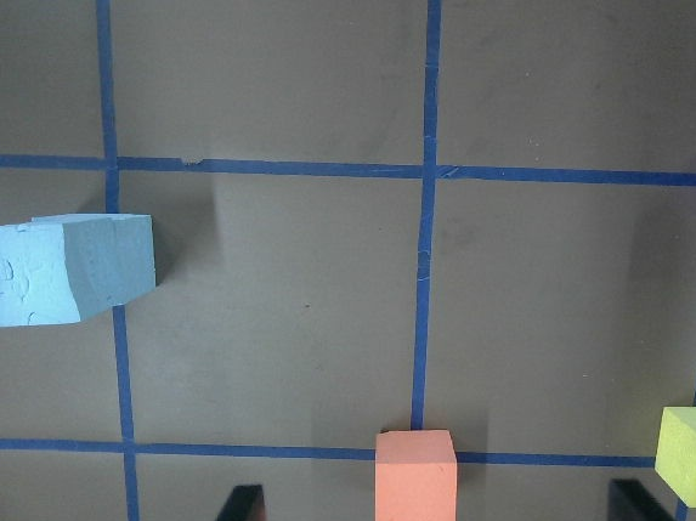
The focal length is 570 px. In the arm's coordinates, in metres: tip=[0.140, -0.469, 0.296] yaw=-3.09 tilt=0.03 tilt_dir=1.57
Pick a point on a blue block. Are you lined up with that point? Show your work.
Blue block: at (68, 266)
Spot straight below the gripper: (407, 310)
Offset right in the picture ≈ -0.201 m
Offset up in the picture ≈ 0.051 m
Picture right, in the arm's axes = (cos(yaw), sin(yaw)) = (cos(-3.09), sin(-3.09)) = (-0.999, -0.052)
Picture up, in the arm's axes = (-sin(yaw), cos(yaw)) = (0.052, -0.999)
Move = offset right × picture right + offset up × picture up = -0.201 × (-0.999, -0.052) + 0.051 × (0.052, -0.999) = (0.203, -0.040) m
Target = tip + move = (0.140, -0.469) + (0.203, -0.040) = (0.343, -0.509) m
Length of the move = √(0.203² + (-0.040)²) = 0.207 m
Lined up (within 0.02 m)? 0.207 ≥ 0.02, so no
